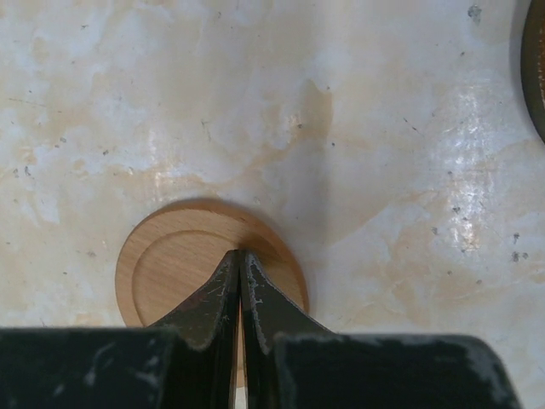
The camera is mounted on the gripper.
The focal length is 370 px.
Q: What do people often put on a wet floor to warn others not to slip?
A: A warning sign
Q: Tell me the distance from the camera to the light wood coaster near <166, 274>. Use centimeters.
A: 16.4 centimeters or so.
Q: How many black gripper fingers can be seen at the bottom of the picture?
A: Two
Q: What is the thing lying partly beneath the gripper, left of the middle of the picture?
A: A round wooden coaster
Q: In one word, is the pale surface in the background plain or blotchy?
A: Blotchy
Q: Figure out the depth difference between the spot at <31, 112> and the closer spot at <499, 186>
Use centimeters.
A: 3.0 centimeters.
